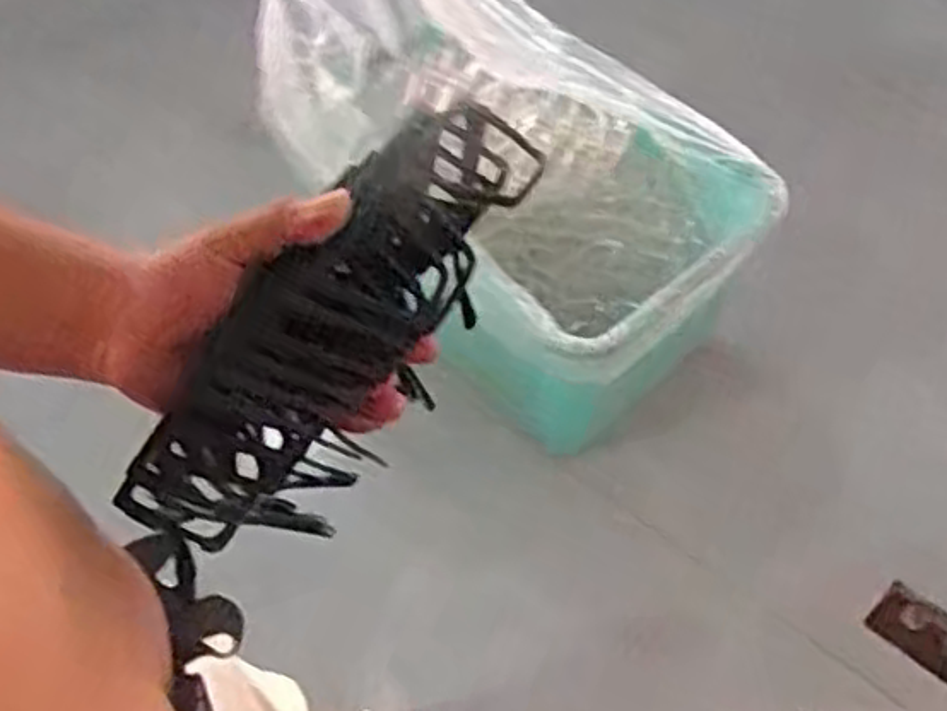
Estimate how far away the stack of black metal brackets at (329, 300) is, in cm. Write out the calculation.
Edge pixels: (507, 122), (178, 538)
Actual span ≈ 23.0 cm
Apparent span = √((507 − 178)² + (538 − 122)²) = 530 px
Focal length ≈ 1060 px
Distance = focal length × actual span ÷ apparent span = 1060 × 23.0 ÷ 530 = 46.0 cm
